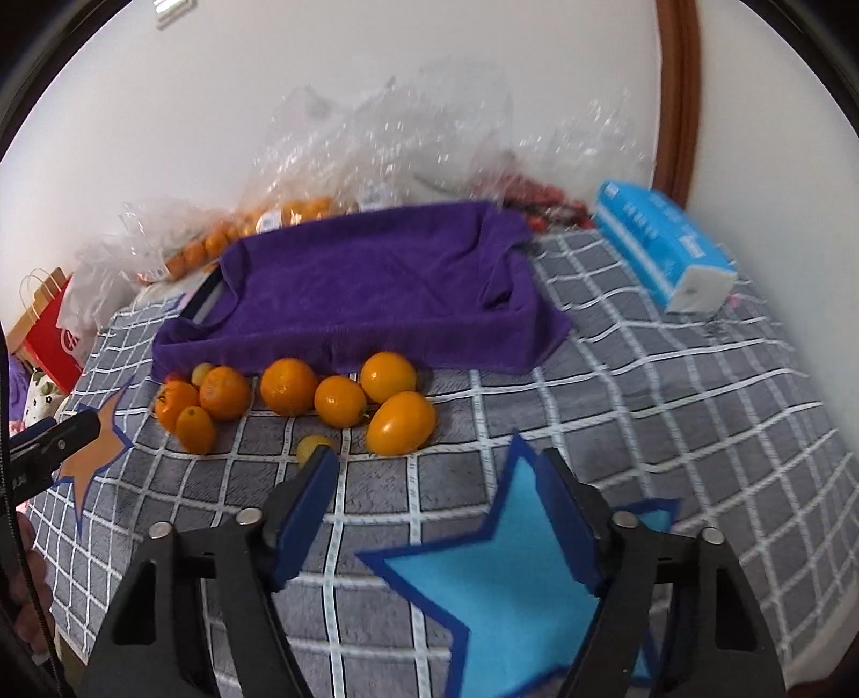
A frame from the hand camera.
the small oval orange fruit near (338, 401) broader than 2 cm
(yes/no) Yes
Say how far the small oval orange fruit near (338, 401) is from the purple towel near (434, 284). About 14.1 cm
